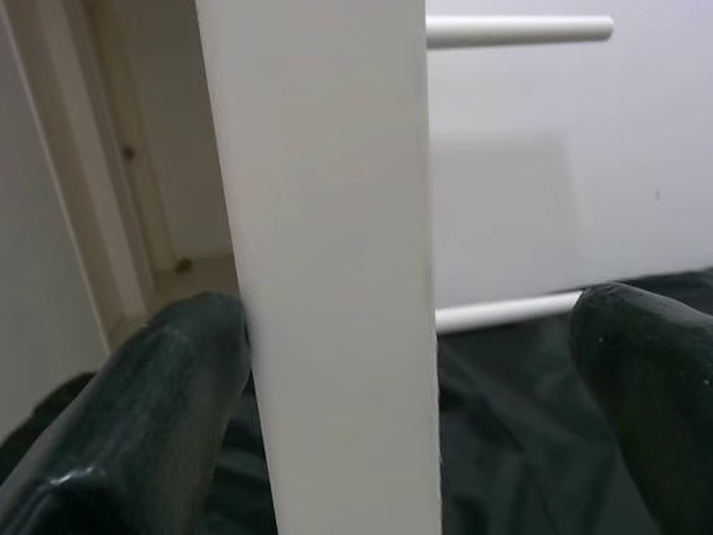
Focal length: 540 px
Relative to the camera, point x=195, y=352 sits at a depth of 78 millimeters.
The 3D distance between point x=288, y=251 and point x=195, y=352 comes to 25 millimeters.
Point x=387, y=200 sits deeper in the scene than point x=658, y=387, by 23 millimeters.
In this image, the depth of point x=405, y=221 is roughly 96 millimeters.
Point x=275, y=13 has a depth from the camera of 85 millimeters.
